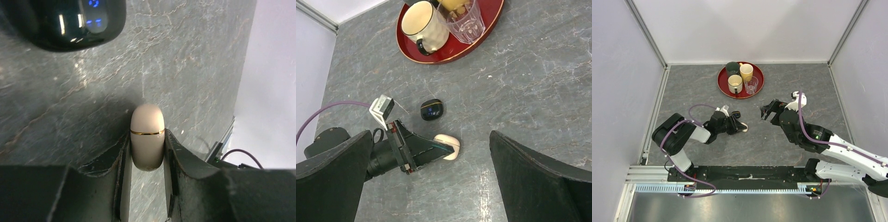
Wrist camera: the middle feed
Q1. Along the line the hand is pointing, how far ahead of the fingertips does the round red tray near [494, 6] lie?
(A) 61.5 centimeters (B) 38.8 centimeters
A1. B

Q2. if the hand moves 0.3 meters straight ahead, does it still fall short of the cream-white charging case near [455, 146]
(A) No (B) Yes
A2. A

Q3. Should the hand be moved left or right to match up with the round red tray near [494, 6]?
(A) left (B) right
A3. B

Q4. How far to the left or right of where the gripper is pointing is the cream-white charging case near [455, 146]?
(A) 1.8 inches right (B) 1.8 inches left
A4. A

